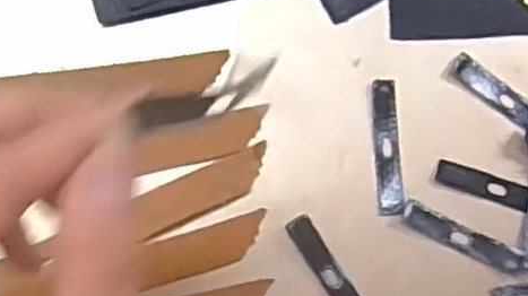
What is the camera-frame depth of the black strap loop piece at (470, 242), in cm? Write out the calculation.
Edge pixels: (404, 211), (525, 269)
Physical span across the line of sight ≈ 5.5 cm
Span in pixels = √((525 - 404)² + (269 - 211)²) = 134 px
Focal length ≈ 750 px
Depth = focal length · physical span / span in pixels = 750 · 5.5 / 134 = 30.8 cm
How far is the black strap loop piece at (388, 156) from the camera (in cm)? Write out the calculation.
Edge pixels: (379, 79), (393, 217)
Physical span across the line of sight ≈ 5.6 cm
Span in pixels = √((393 - 379)² + (217 - 79)²) = 139 px
Depth = focal length · physical span / span in pixels = 750 · 5.6 / 139 = 30.2 cm
